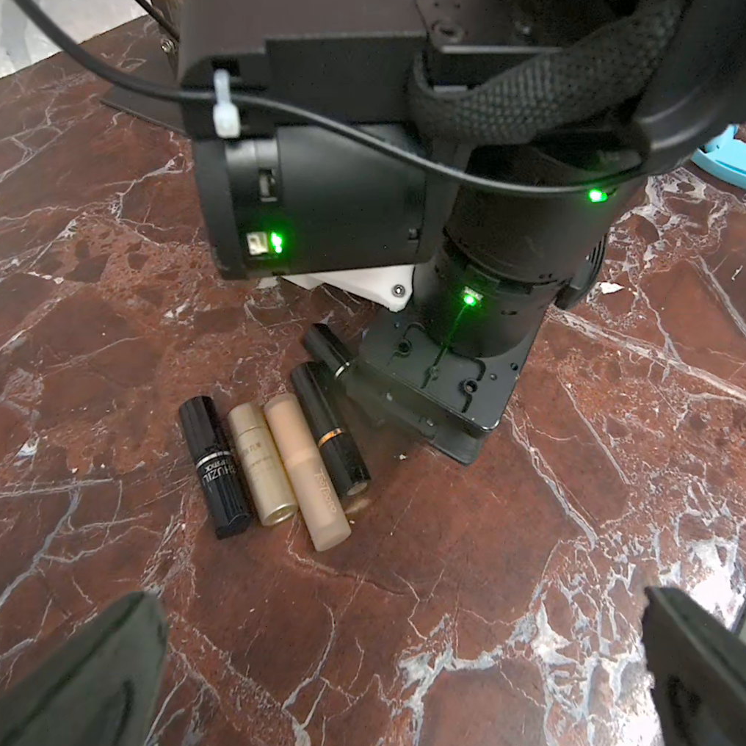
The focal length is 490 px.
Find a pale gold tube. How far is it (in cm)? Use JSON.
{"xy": [263, 468], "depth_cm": 26.8}
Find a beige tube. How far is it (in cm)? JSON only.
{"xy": [321, 511], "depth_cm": 25.8}
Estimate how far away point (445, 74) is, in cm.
10.3
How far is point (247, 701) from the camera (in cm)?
23.0
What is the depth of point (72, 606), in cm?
24.8
